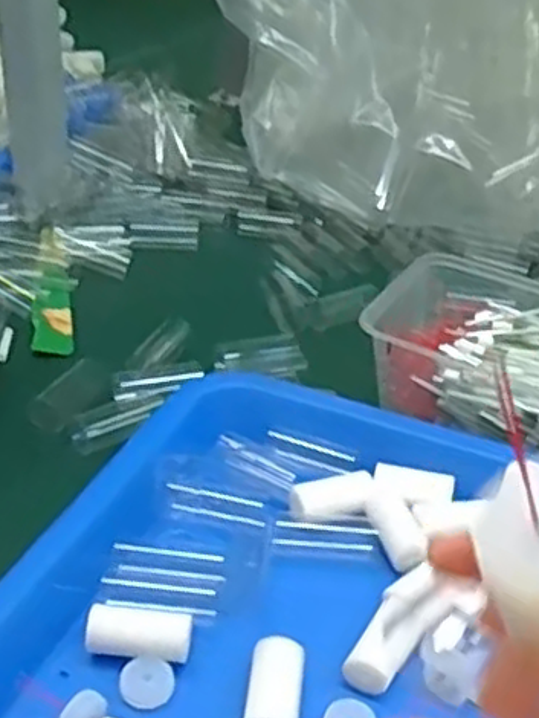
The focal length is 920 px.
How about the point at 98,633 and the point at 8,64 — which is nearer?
the point at 98,633

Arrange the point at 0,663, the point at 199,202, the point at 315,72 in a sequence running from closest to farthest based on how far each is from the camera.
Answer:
the point at 0,663
the point at 315,72
the point at 199,202

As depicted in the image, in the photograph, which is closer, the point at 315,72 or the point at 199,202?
the point at 315,72

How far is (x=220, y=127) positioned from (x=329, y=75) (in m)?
0.204

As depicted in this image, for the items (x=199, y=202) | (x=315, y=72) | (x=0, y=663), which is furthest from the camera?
(x=199, y=202)

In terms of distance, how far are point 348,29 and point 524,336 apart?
0.259 m

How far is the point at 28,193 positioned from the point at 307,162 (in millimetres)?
200

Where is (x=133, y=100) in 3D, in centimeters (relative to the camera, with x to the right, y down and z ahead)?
(-11.1, -21.0, 81.9)

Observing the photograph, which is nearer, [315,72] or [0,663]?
[0,663]

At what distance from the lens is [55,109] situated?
711 mm

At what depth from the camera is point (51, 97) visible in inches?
27.91

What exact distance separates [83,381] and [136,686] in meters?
0.212

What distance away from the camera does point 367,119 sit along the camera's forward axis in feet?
2.085

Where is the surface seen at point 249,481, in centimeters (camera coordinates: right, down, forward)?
(-1.0, 6.1, 45.0)

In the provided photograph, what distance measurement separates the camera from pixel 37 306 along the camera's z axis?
1.956 ft

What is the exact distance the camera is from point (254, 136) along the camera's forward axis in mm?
705

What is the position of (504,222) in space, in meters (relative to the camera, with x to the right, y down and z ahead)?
(0.174, -0.098, 0.694)

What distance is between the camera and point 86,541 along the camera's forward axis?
0.396 m

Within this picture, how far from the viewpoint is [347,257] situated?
0.670m

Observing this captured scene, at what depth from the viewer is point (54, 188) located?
70.7 cm

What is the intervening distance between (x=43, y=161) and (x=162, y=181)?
96 millimetres

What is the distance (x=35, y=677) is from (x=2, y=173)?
0.455 m

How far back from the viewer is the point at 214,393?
484mm
